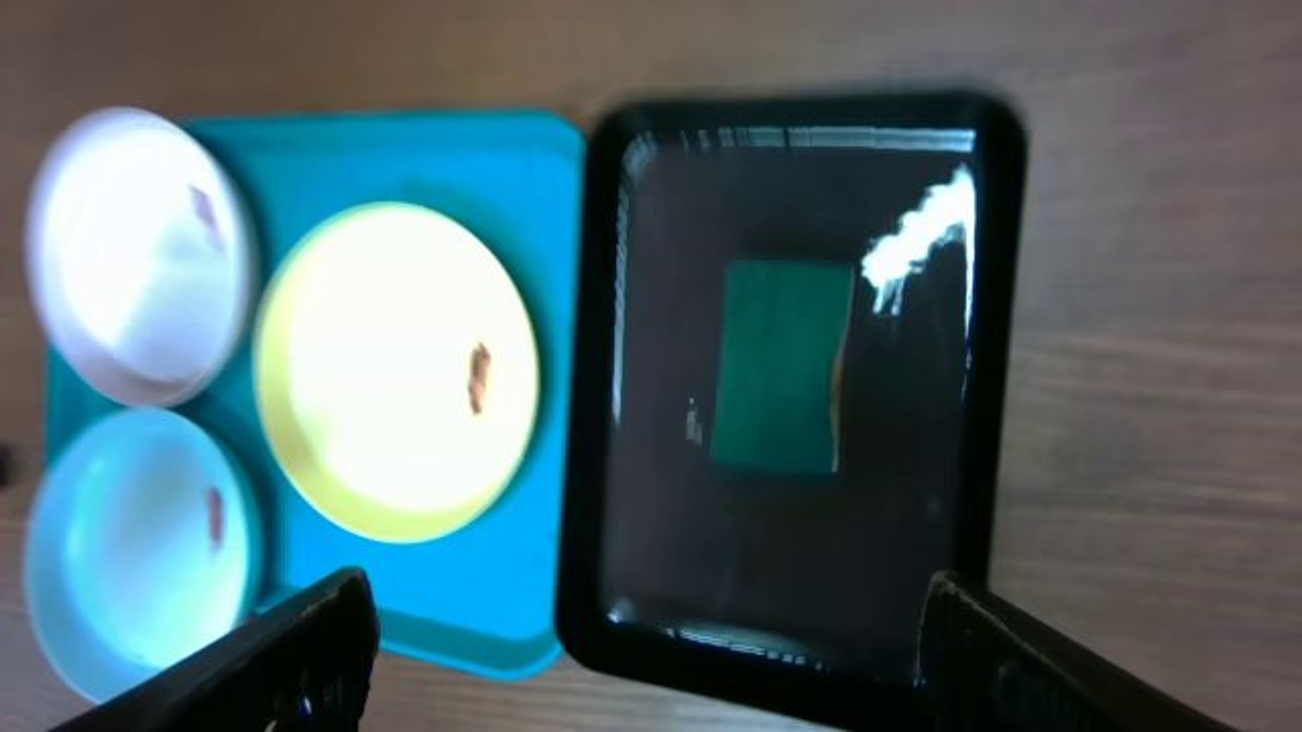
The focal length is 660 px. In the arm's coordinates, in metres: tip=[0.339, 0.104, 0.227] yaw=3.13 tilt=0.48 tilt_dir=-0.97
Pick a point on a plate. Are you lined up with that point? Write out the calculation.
Plate: pixel (395, 348)
Spot straight below the gripper: (780, 425)
Offset right in the picture ≈ -0.220 m
Offset up in the picture ≈ 0.030 m
Picture right, in the arm's axes = (cos(yaw), sin(yaw)) = (cos(3.13), sin(3.13)) = (-1.000, 0.012)
Picture up, in the arm's axes = (-sin(yaw), cos(yaw)) = (-0.012, -1.000)
Move = offset right * picture right + offset up * picture up = -0.220 * (-1.000, 0.012) + 0.030 * (-0.012, -1.000) = (0.220, -0.033) m
New position = tip + move = (0.339, 0.104) + (0.220, -0.033) = (0.559, 0.071) m
Length of the move = sqrt(0.220^2 + (-0.033)^2) = 0.222 m
Lined up (within 0.02 m)? 0.222 >= 0.02, so no
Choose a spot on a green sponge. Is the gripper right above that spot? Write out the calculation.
Green sponge: pixel (788, 297)
Spot straight below the gripper: (780, 425)
Offset right in the picture ≈ 0.002 m
Offset up in the picture ≈ 0.056 m
Picture right, in the arm's axes = (cos(yaw), sin(yaw)) = (cos(3.13), sin(3.13)) = (-1.000, 0.012)
Picture up, in the arm's axes = (-sin(yaw), cos(yaw)) = (-0.012, -1.000)
Move = offset right * picture right + offset up * picture up = 0.002 * (-1.000, 0.012) + 0.056 * (-0.012, -1.000) = (-0.003, -0.056) m
New position = tip + move = (0.339, 0.104) + (-0.003, -0.056) = (0.336, 0.048) m
Length of the move = sqrt((-0.003)^2 + (-0.056)^2) = 0.056 m
Lined up (within 0.02 m)? 0.056 >= 0.02, so no
